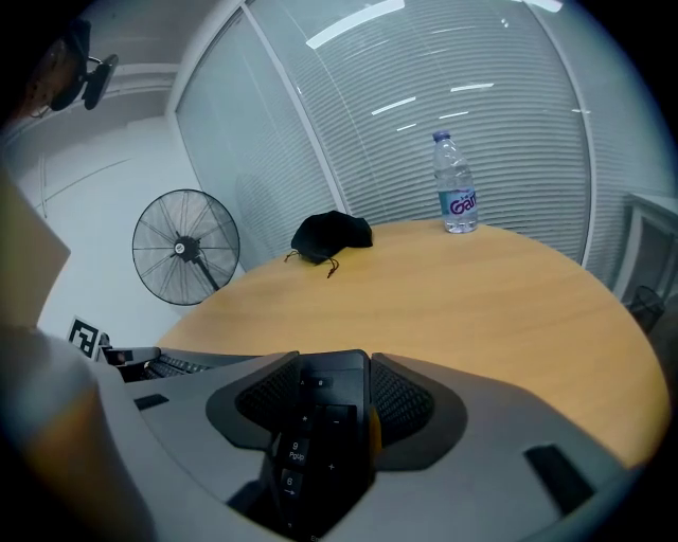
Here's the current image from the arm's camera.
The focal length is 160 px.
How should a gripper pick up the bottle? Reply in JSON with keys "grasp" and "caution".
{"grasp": "close the jaws around the sides of the body, keeping it upright", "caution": "grip gently, as the thin plastic can crush"}
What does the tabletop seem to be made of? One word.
Wood
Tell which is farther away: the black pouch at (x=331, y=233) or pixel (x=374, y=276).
The black pouch at (x=331, y=233).
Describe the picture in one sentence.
A fisheye view shows a two-jawed gripper holding part of a black keypad or keyboard near a rounded table with a black drawstring pouch and a clear bottle on it, with a large fan and glass panels with blinds behind.
